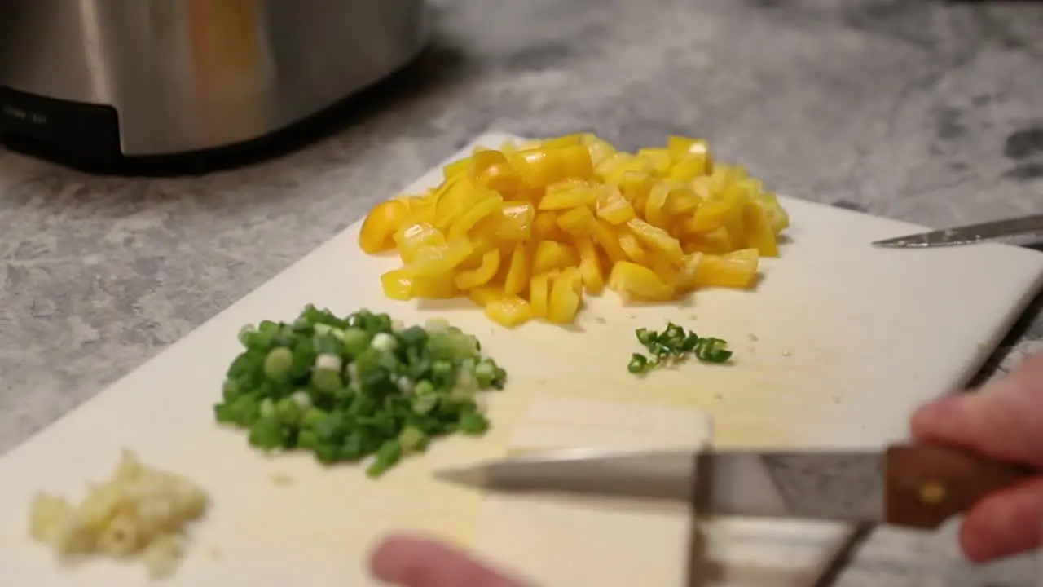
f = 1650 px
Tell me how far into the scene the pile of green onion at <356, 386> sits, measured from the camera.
0.500 meters.

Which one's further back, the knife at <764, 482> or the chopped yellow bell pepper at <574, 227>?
The chopped yellow bell pepper.

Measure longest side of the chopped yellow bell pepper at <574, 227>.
0.152 meters.

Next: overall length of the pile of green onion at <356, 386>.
0.084 meters.

